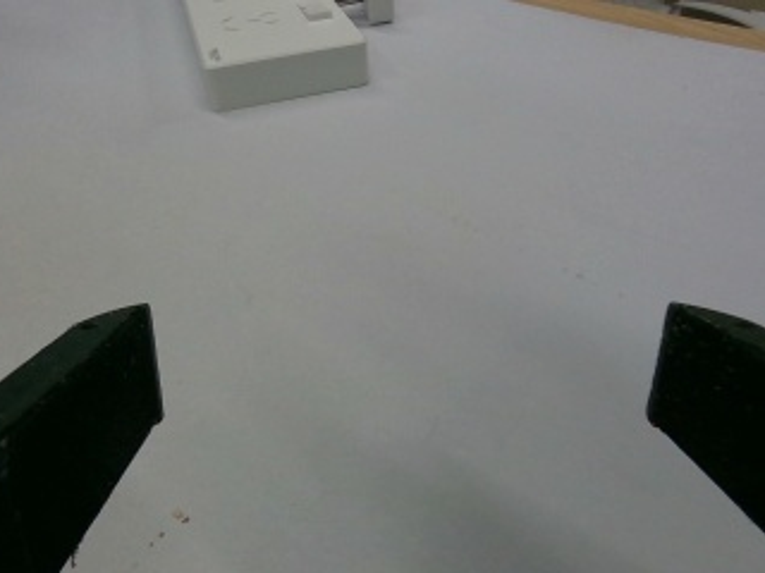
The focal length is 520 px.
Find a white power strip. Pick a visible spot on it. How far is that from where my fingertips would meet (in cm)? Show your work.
Where the fingertips would meet: pixel (396, 316), depth: about 11.2 cm
White power strip: pixel (280, 46), depth: about 26.8 cm
Ahead = object depth - fingertip depth = 26.8 - 11.2 = 15.6 cm
Right of the fingertips: about -4.7 cm
Down from the fingertips: about -13.1 cm
Distance = sqrt(ahead^2 + right^2 + down^2) = sqrt(15.6^2 + (-4.7)^2 + (-13.1)^2) = 20.9 cm
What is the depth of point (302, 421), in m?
0.151
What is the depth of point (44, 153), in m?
0.253
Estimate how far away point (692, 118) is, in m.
0.256
